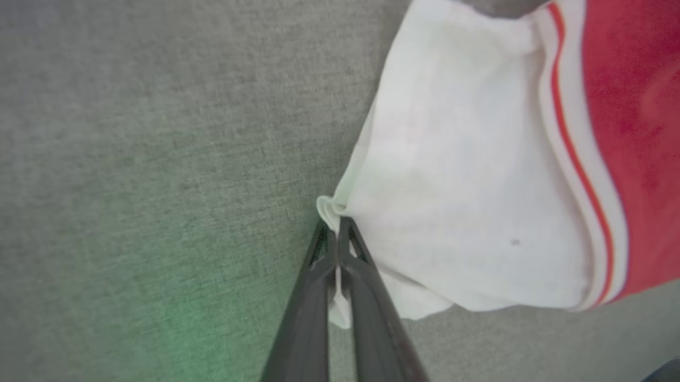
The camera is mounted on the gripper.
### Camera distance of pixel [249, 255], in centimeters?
Pixel [249, 255] lies at roughly 8.9 cm from the camera.

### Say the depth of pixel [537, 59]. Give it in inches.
Pixel [537, 59] has a depth from the camera of 3.9 in.

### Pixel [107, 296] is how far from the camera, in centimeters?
The z-distance from the camera to pixel [107, 296] is 8.1 cm.

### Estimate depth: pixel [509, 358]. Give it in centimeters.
Along the camera's viewing axis, pixel [509, 358] is 13.1 cm out.

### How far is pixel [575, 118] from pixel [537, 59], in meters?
The straight-line distance between pixel [575, 118] and pixel [537, 59] is 0.031 m.

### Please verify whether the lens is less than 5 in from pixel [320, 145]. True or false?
true

